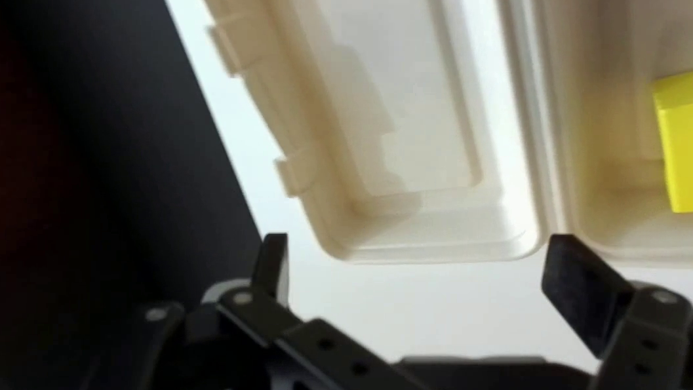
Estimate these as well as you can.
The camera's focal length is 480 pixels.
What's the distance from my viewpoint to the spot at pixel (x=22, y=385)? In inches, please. Somewhere near 29.6 in.
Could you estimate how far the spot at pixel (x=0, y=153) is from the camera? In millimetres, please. Somewhere near 688 mm.
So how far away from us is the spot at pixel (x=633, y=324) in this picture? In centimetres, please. It's about 10.1 cm away.
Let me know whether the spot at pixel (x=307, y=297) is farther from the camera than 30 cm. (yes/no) yes
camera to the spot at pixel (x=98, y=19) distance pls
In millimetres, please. Its depth is about 635 mm.
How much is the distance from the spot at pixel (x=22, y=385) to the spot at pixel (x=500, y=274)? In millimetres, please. I get 796 mm.
